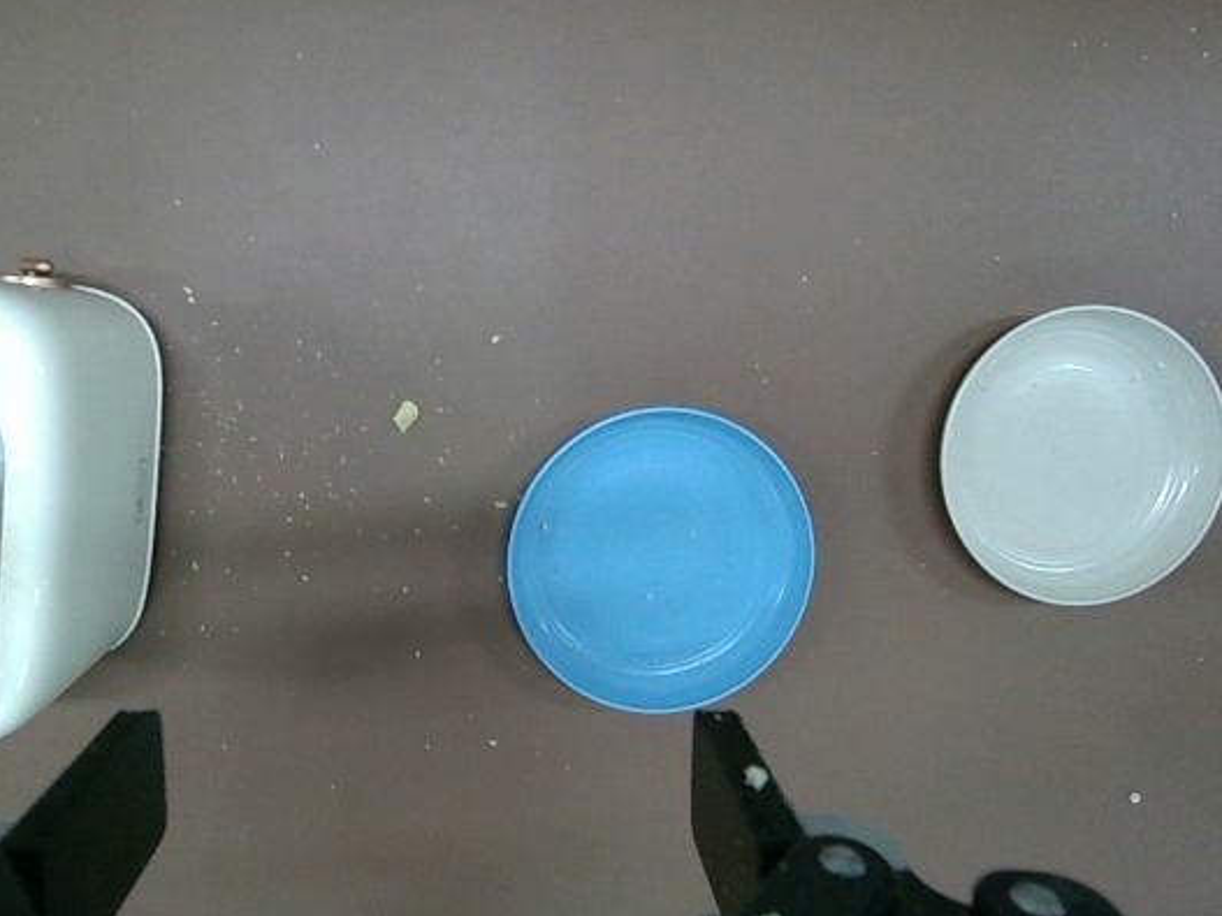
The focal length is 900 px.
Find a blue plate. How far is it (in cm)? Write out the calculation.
Location: (662, 536)
Edge pixels: (508, 561), (812, 561)
Apparent size = 812 - 508 = 304 px
True size ≈ 19.8 cm
Depth = focal length × true size / apparent size = 900 × 19.8 / 304 = 58.6 cm
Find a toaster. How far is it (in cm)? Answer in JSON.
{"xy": [40, 362], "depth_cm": 41.1}
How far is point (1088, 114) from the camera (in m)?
0.590
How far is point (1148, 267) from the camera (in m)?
0.600
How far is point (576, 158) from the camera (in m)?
0.573
